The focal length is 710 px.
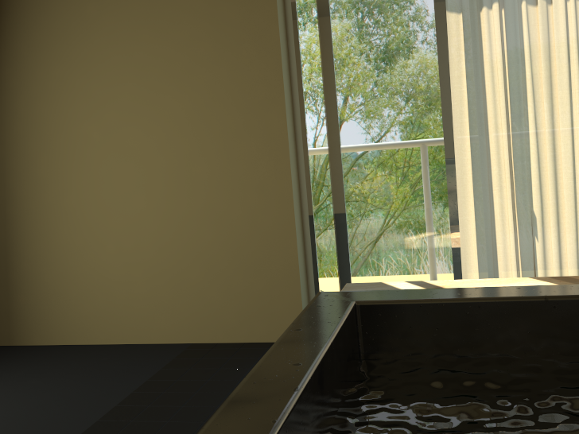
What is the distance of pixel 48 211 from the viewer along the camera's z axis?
13.3 ft

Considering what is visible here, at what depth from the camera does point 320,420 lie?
1026mm

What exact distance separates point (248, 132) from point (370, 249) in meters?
0.90

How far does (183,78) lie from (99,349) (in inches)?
61.8

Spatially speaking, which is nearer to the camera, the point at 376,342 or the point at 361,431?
the point at 361,431

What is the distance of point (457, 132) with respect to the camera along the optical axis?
3404 mm

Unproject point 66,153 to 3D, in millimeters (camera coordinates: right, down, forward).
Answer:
(-1256, -357, 3967)

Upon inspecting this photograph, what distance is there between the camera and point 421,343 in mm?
1367

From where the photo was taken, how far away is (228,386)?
319 centimetres

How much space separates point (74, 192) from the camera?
3.99m

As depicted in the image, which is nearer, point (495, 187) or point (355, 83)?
point (495, 187)

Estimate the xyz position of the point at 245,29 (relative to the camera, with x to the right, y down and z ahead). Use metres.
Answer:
(-0.23, -0.98, 3.63)

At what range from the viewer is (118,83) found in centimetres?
384

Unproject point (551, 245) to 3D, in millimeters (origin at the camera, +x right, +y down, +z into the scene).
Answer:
(1248, 134, 3361)

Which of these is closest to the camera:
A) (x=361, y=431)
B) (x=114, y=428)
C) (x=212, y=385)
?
(x=361, y=431)

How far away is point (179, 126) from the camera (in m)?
3.79

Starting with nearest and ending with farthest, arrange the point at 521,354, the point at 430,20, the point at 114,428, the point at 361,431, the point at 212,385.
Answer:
the point at 361,431, the point at 521,354, the point at 114,428, the point at 212,385, the point at 430,20

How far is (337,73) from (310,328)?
268 centimetres

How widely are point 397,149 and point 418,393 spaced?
2600 millimetres

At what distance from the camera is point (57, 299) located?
4.10 metres

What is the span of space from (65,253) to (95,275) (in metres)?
0.22

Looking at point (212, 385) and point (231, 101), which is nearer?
point (212, 385)

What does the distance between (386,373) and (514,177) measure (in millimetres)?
2294
